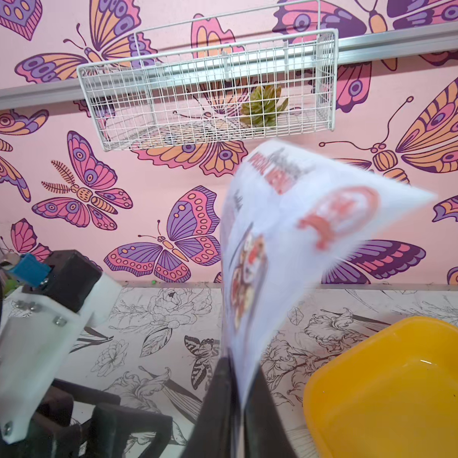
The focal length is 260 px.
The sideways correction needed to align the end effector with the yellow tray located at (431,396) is 258 millimeters to the right.
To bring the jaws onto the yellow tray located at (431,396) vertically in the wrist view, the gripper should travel 255 millimeters down.
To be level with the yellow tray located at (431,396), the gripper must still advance 151 millimeters.
